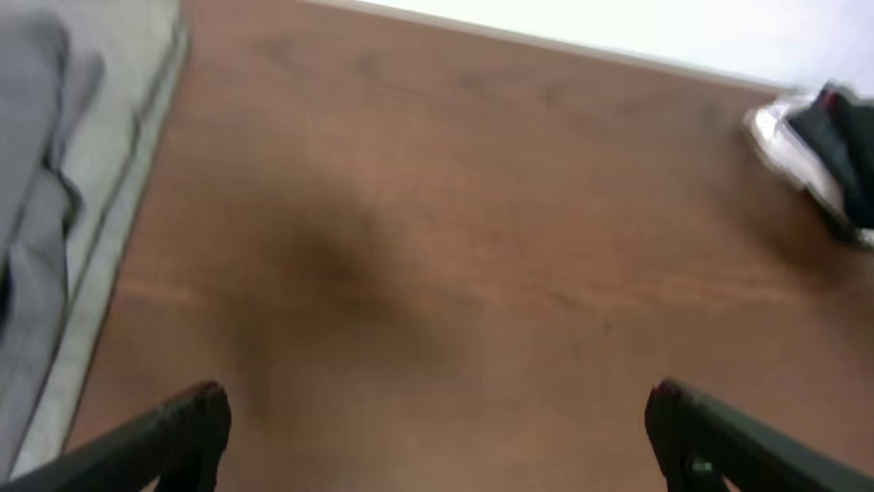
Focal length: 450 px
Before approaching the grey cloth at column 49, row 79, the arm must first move 25.7 centimeters to the left and 4.4 centimeters up.
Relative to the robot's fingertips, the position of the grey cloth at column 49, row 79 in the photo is higher.
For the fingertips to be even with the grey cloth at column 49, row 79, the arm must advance 23.5 centimeters.
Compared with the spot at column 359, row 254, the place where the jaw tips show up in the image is lower.
